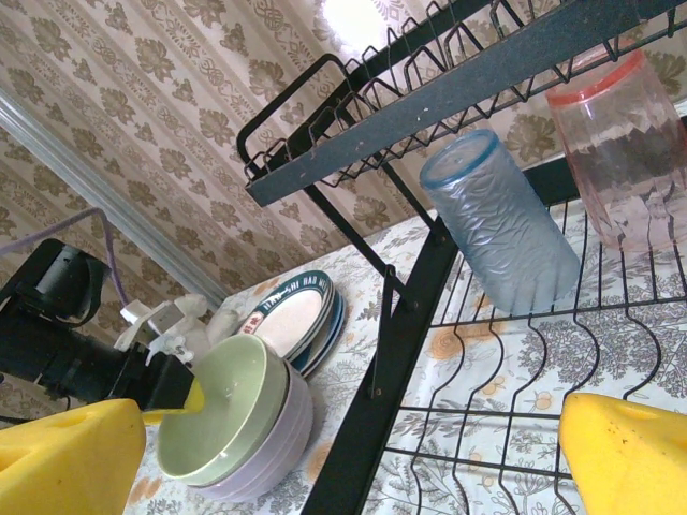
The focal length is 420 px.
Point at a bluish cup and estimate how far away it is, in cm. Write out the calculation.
Location: (501, 224)
Edge pixels: (449, 145), (551, 306)
Size in pixels = √((551 - 449)² + (306 - 145)²) = 191 px
True size ≈ 15.7 cm
Depth = focal length · true size / size in pixels = 420 · 15.7 / 191 = 34.5 cm
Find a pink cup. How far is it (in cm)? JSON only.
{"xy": [620, 151], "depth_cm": 28.8}
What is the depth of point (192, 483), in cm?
37.8
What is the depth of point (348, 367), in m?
0.496
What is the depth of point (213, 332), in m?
0.755
